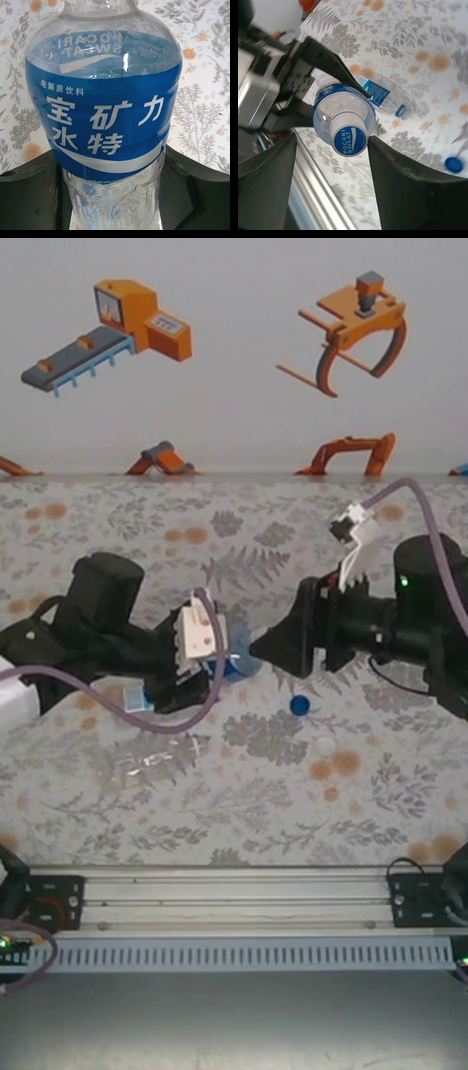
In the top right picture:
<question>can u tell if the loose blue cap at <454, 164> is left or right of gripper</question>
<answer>Easy: right.</answer>
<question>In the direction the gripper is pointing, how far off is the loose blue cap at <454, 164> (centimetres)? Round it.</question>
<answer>7 cm from the fingertips.</answer>
